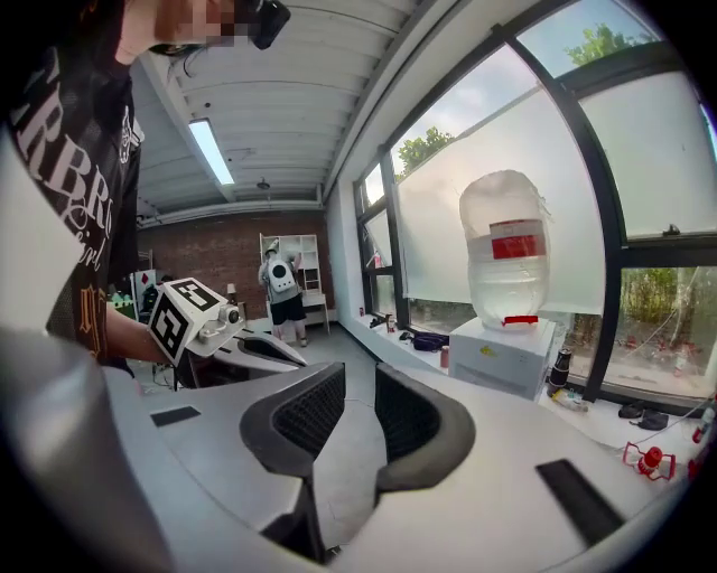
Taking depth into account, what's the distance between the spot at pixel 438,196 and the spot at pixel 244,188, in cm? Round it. Around 324 centimetres, point to point.
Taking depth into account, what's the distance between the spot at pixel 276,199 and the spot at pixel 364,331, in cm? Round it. Around 305 centimetres, point to point.
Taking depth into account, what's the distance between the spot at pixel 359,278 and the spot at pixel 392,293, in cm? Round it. Around 71 centimetres, point to point.
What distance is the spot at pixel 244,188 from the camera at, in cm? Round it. Around 254 centimetres.
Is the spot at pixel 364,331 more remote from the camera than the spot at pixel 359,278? no
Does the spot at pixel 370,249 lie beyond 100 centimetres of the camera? yes
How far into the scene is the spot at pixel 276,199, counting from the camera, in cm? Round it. About 304 centimetres from the camera.
